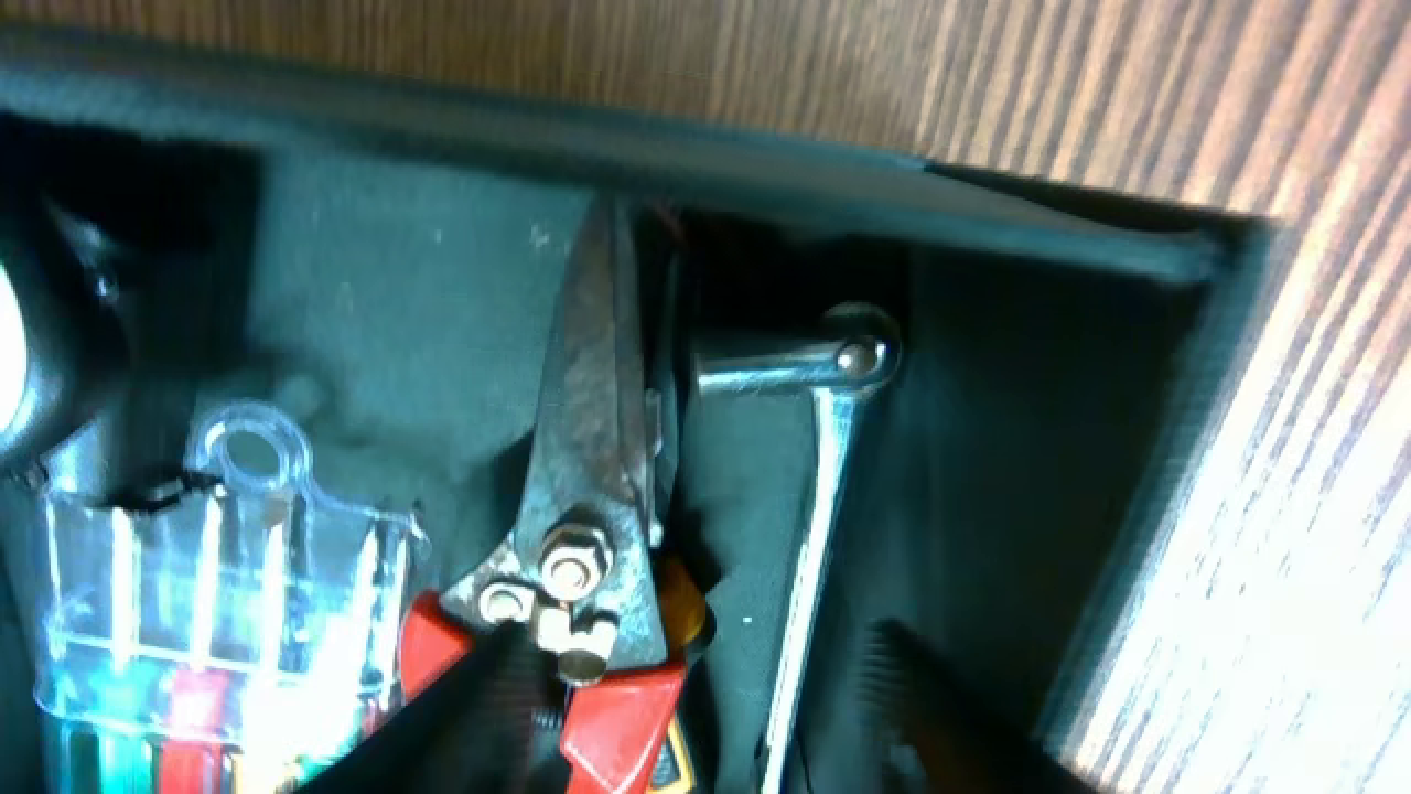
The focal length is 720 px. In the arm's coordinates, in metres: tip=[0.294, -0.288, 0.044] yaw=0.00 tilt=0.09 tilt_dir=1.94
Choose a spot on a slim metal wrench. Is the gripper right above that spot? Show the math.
Slim metal wrench: at (821, 530)
Where the gripper would land: (709, 480)
Error right in the image ≈ 0.022 m
Error up in the image ≈ -0.010 m
Image right, in the arm's axes = (cos(yaw), sin(yaw)) = (cos(0.00), sin(0.00)) = (1.000, 0.000)
Image up, in the arm's axes = (-sin(yaw), cos(yaw)) = (0.000, 1.000)
Move = error right * image right + error up * image up = 0.022 * (1.000, 0.000) + (-0.010) * (0.000, 1.000) = (0.022, -0.010) m
Goal = tip + move = (0.294, -0.288) + (0.022, -0.010) = (0.316, -0.298) m
Distance to move = sqrt(0.022^2 + (-0.010)^2) = 0.024 m
Lined up (within 0.02 m)? 0.024 >= 0.02, so no
